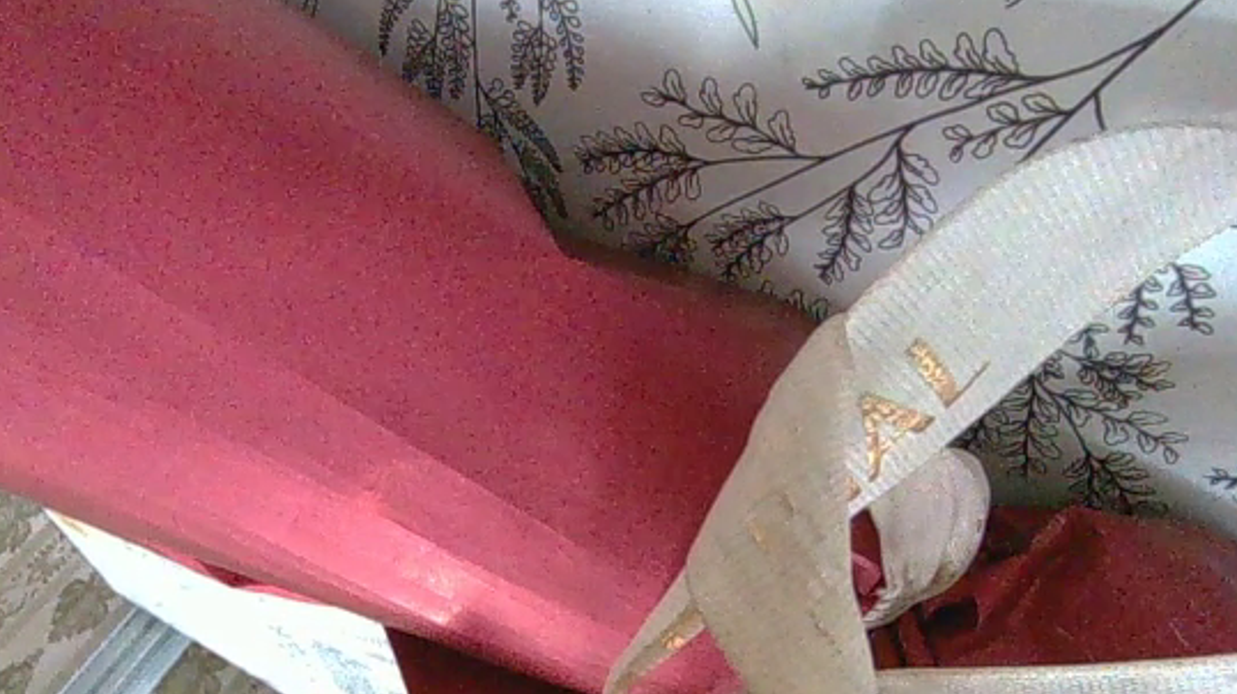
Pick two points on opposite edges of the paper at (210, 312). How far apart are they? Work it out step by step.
Actual size ≈ 7.1 cm
Edges: (97, 521), (350, 54)
Size in the image = √((350 − 97)² + (521 − 54)²) = 531 px
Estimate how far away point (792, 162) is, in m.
0.123
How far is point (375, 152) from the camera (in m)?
0.107
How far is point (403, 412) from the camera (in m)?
0.102
